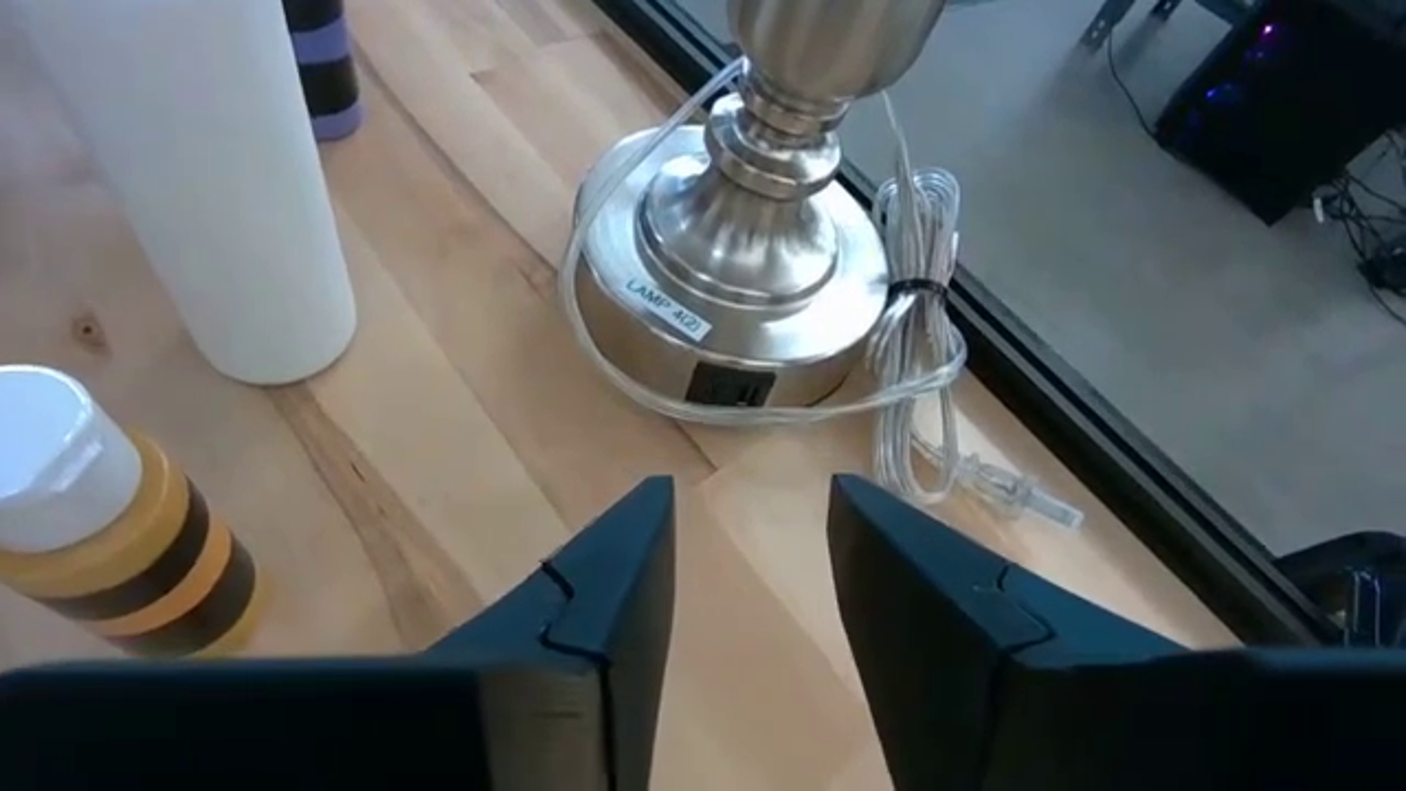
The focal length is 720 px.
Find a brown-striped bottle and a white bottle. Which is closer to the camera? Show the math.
Brown-striped bottle: pixel (99, 539), depth ~ 13.0 cm
White bottle: pixel (220, 198), depth ~ 17.2 cm
Comparison: 13.0 < 17.2
Answer: brown-striped bottle
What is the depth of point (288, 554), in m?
0.208
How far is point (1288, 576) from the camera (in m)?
0.286
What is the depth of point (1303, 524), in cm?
146.0
